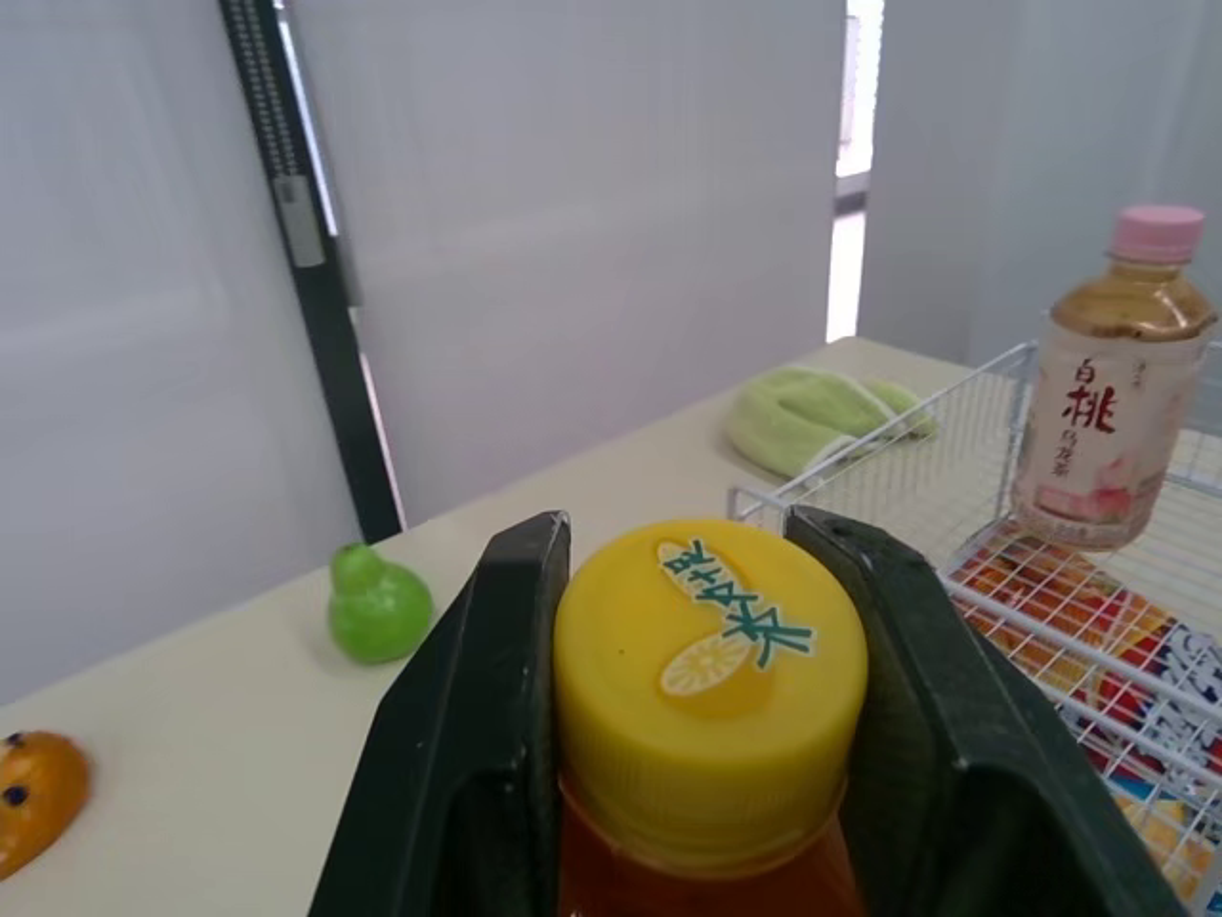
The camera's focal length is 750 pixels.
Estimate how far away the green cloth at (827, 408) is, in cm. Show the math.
Physical span ≈ 17.0 cm
Endpoints: (731, 441), (896, 385)
Span in the image = √((896 - 731)² + (441 - 385)²) = 174 px
Depth = focal length × physical span / span in the image = 750 × 17.0 / 174 = 73.3 cm
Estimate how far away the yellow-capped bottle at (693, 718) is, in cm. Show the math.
Physical span ≈ 2.7 cm
Endpoints: (558, 718), (856, 718)
Span in the image = 856 - 558 = 298 px
Depth = focal length × physical span / span in the image = 750 × 2.7 / 298 = 6.8 cm
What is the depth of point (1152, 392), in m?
0.30
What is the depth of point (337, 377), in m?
0.74
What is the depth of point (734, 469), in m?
0.73
